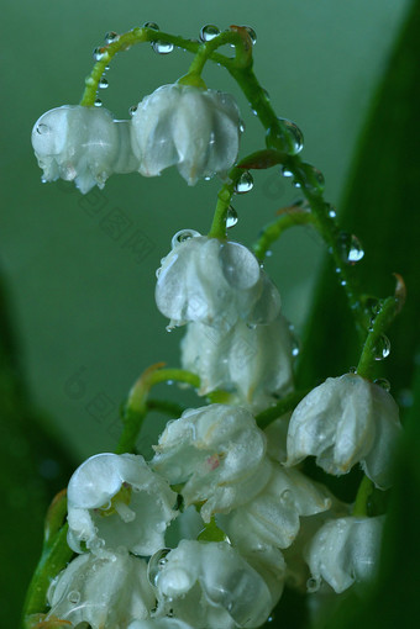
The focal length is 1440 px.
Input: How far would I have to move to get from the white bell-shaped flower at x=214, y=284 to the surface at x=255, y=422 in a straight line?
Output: roughly 1.0 centimeters
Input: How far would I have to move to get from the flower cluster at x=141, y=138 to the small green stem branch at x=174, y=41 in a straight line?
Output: roughly 0.7 centimeters
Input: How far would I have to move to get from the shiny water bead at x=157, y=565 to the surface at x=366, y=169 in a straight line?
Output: roughly 5.1 centimeters
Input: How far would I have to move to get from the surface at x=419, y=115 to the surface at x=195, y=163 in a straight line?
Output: roughly 4.2 centimeters
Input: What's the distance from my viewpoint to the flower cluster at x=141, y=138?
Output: Approximately 9.7 centimeters.
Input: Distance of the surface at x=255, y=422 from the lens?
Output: Looks like 10.0 centimeters.
